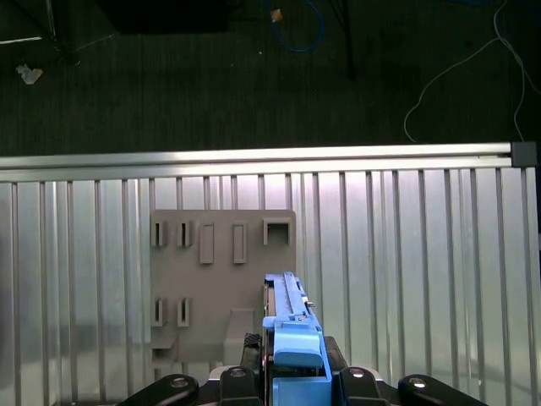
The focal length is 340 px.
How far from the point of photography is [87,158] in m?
0.480

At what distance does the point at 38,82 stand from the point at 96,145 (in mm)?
329

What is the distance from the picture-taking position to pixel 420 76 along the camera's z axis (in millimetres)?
1336

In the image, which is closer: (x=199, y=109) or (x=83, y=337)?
(x=83, y=337)

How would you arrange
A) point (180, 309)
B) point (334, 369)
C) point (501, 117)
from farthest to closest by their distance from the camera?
point (501, 117) > point (180, 309) > point (334, 369)

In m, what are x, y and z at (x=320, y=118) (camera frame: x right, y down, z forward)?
(0.196, -0.346, 1.307)

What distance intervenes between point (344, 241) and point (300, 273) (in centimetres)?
8.0

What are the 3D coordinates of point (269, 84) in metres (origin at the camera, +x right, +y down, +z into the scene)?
(-0.006, -0.479, 1.300)

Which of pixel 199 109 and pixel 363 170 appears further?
pixel 199 109

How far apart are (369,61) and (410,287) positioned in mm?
1103

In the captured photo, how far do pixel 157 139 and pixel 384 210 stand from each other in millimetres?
1021

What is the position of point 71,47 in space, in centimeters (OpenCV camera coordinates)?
(-76.7, -61.4, 127.2)

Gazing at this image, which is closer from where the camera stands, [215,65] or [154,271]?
[154,271]

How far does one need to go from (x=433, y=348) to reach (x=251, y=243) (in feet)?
1.030

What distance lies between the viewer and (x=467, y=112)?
52.79 inches

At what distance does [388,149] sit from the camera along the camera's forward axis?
494 millimetres

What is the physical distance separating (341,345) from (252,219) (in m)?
0.228

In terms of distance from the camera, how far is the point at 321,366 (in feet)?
0.375

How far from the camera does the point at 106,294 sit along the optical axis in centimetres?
47.9

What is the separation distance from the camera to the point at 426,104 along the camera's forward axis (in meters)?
1.333

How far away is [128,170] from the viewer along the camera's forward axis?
482 millimetres

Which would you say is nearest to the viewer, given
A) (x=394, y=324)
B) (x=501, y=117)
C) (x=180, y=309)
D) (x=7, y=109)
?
(x=180, y=309)

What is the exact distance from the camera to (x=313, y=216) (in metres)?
0.492
